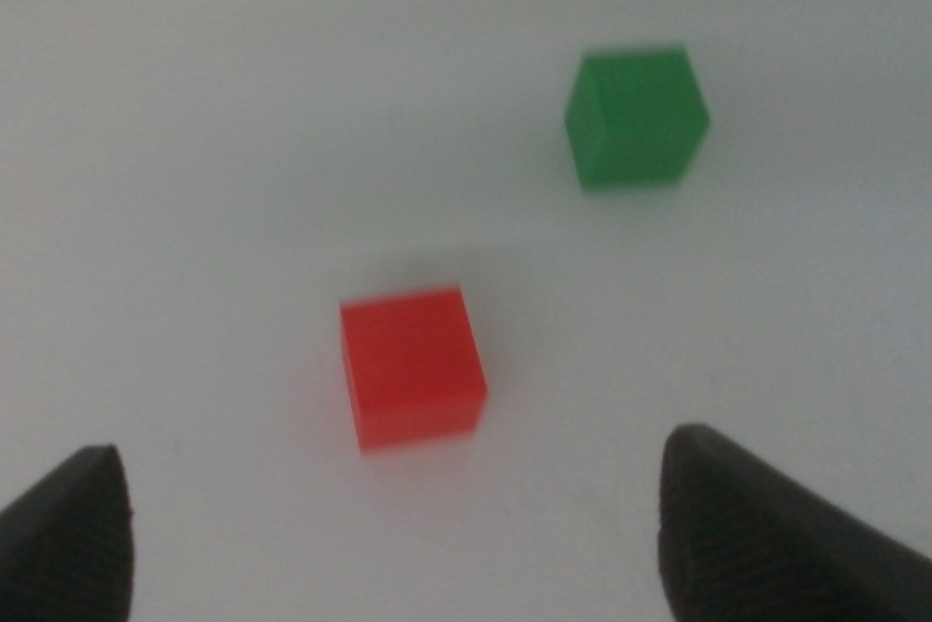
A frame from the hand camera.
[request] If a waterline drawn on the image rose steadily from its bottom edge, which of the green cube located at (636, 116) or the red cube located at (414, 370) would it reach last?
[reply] the green cube
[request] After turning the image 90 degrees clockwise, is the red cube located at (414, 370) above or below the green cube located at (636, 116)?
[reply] above
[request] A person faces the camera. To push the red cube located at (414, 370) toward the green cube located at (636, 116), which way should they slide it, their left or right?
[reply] left
